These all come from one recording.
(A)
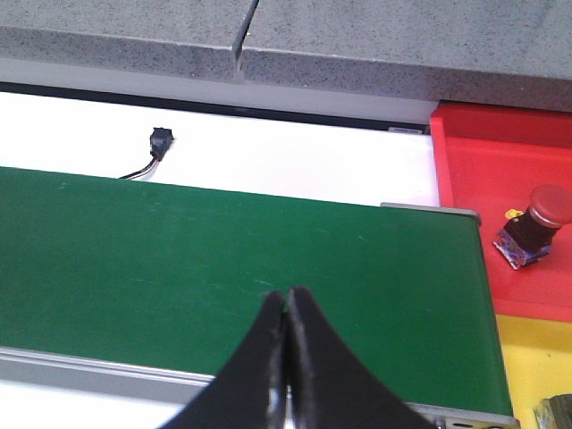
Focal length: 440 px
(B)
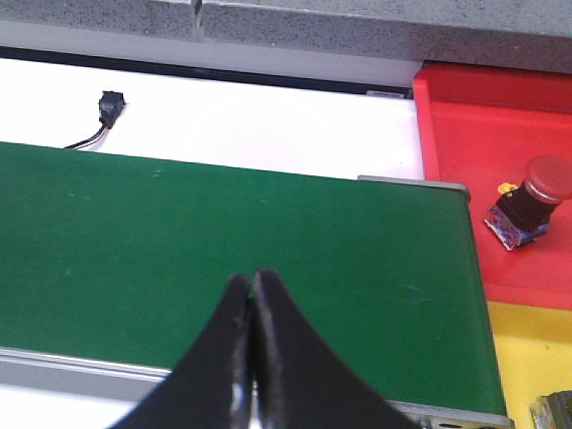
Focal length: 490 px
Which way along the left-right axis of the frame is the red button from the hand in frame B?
Right
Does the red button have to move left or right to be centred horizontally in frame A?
Left
